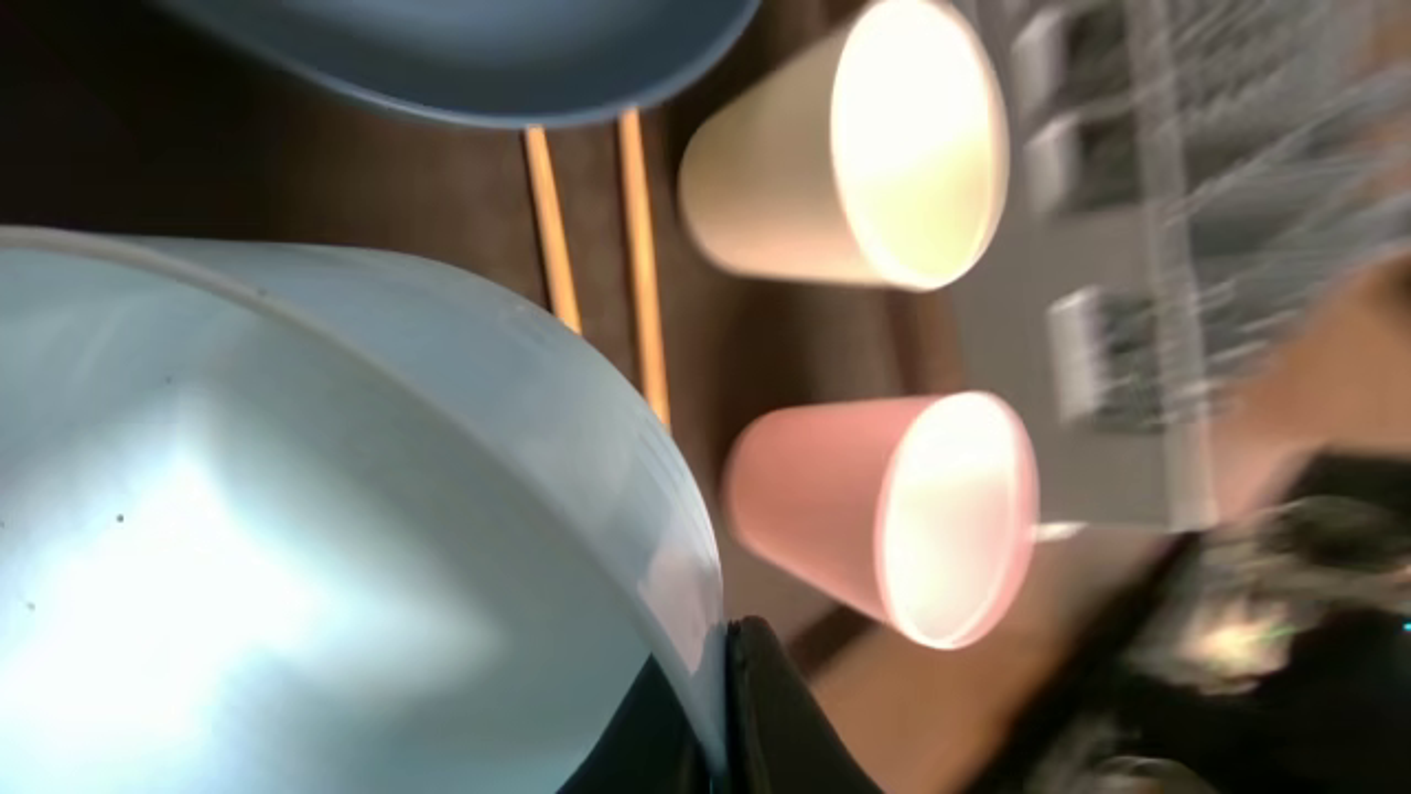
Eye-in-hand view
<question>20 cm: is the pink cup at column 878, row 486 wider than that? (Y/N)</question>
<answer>N.</answer>
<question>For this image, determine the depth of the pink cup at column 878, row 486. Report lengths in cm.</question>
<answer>19.7</answer>
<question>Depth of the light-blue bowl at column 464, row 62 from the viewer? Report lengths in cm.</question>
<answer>18.9</answer>
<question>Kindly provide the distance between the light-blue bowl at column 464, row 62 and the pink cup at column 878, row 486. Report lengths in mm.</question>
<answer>159</answer>
